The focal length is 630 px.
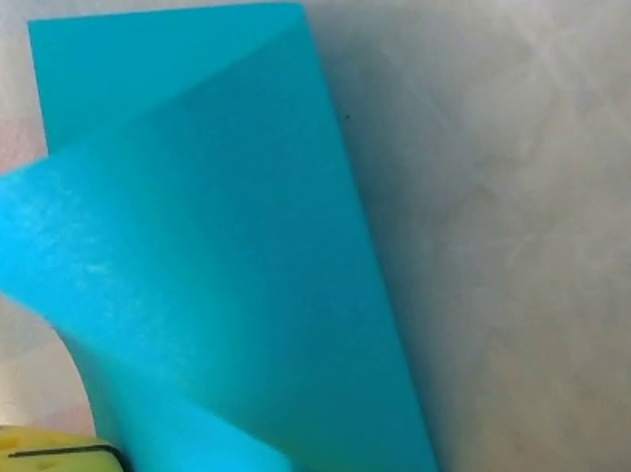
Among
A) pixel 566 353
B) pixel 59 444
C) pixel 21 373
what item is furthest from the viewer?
pixel 21 373

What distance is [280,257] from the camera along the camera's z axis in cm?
7.0

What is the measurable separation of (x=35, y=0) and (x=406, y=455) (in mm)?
99

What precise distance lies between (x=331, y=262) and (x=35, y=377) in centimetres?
13.2

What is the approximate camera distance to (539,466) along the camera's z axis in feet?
0.201

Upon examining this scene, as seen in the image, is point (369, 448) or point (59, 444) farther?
point (59, 444)

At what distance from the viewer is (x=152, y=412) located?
0.115 meters

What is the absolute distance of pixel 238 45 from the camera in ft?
0.246

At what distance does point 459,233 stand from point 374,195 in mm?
11

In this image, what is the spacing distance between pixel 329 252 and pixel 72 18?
65 mm

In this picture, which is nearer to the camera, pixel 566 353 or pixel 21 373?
pixel 566 353

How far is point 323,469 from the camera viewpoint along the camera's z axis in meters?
0.079

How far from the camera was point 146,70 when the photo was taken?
90 millimetres

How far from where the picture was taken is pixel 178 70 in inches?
3.35

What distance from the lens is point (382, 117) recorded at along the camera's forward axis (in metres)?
0.065

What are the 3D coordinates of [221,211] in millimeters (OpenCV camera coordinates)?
(-10, -3, 69)

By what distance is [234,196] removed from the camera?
0.226 ft

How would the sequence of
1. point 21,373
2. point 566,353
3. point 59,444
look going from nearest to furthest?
point 566,353
point 59,444
point 21,373

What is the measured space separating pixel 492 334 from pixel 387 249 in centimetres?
1.4

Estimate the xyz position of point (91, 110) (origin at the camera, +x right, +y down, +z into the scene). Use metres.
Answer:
(-0.037, -0.021, 0.105)

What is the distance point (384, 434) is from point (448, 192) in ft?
0.095

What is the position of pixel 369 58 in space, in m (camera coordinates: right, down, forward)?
(0.005, -0.018, 0.065)

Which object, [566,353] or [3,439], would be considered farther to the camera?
[3,439]
